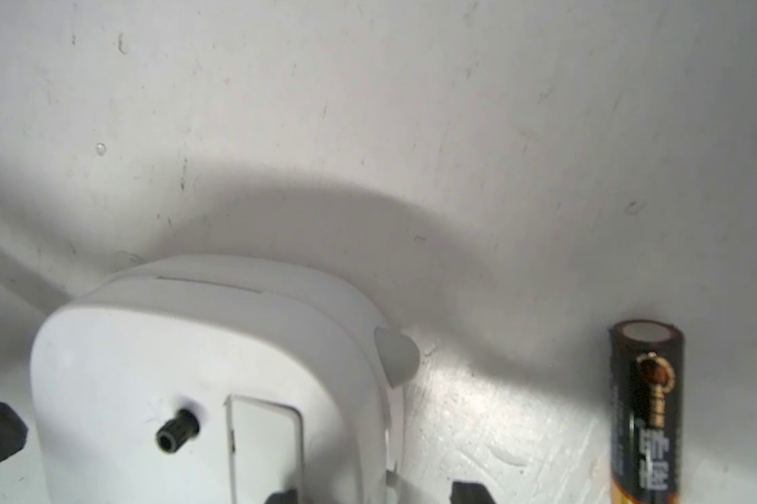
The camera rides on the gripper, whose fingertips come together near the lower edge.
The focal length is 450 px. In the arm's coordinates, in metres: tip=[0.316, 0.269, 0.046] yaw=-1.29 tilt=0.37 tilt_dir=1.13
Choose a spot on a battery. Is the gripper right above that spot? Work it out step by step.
Battery: pixel (647, 437)
Where the gripper would land: (349, 500)
Error right in the picture ≈ 0.061 m
Error up in the picture ≈ 0.009 m
Picture right, in the arm's axes = (cos(yaw), sin(yaw)) = (cos(-1.29), sin(-1.29)) = (0.277, -0.961)
Picture up, in the arm's axes = (-sin(yaw), cos(yaw)) = (0.961, 0.277)
Move = error right × picture right + error up × picture up = 0.061 × (0.277, -0.961) + 0.009 × (0.961, 0.277) = (0.026, -0.056) m
Target = tip + move = (0.316, 0.269) + (0.026, -0.056) = (0.342, 0.213) m
Distance to move = √(0.026² + (-0.056)²) = 0.062 m
Lined up (within 0.02 m)? 0.062 ≥ 0.02, so no
